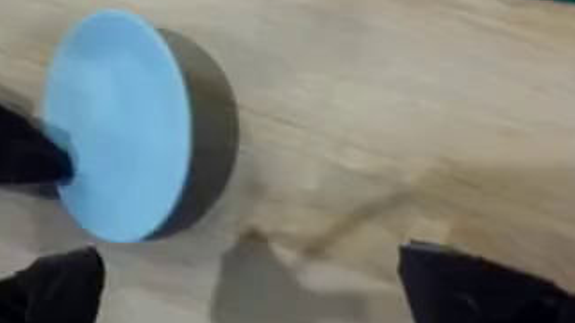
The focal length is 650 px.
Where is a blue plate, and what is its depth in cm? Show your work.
Pixel: (118, 107)
Opposite edges: (93, 15), (146, 237)
Span in pixels = √((146 - 93)² + (237 - 15)²) = 228 px
Actual span ≈ 11.5 cm
Distance = focal length · actual span / span in pixels = 650 · 11.5 / 228 = 32.8 cm
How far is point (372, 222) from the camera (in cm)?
32.2
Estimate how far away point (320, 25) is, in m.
0.334
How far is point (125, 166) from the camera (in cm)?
32.9
